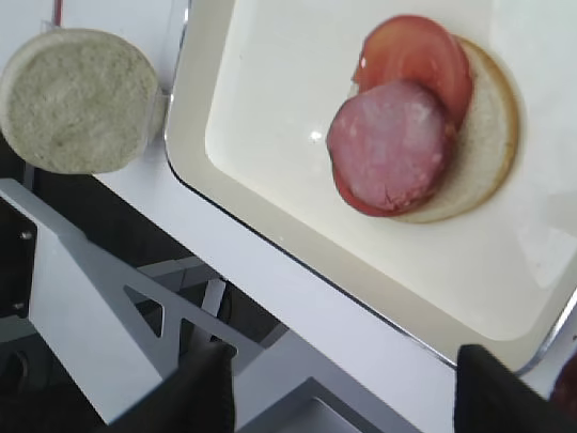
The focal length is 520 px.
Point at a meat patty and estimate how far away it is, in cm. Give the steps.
Position in the image: (392, 133)
Edges: (368, 90), (415, 205)
Apparent size = √((415 - 368)² + (205 - 90)²) = 124 px
Actual size ≈ 5.5 cm
Distance = focal length × actual size / apparent size = 520 × 5.5 / 124 = 23.1 cm
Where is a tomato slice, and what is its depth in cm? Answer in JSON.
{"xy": [409, 47], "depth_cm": 22.6}
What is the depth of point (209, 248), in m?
0.359
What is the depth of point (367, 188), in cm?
23.8
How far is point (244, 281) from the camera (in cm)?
34.6
